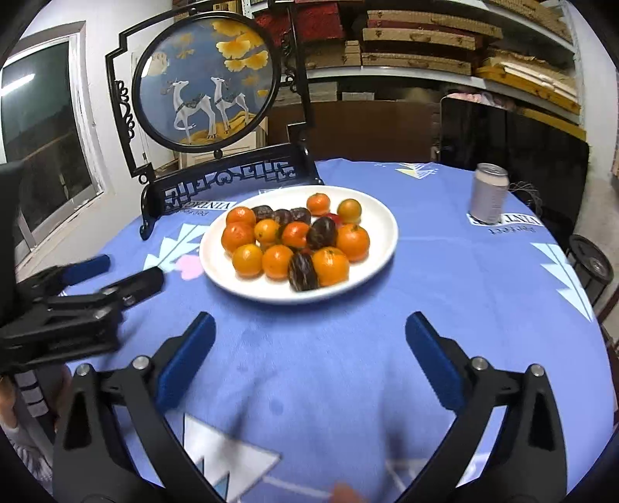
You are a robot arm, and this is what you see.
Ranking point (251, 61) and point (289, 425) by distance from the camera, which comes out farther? point (251, 61)
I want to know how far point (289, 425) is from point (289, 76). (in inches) 20.9 inches
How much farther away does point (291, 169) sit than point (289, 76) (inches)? Around 4.3 inches, I think.
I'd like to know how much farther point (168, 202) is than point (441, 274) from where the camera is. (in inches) Just about 8.1 inches.
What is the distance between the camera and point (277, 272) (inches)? The depth is 9.8 inches.
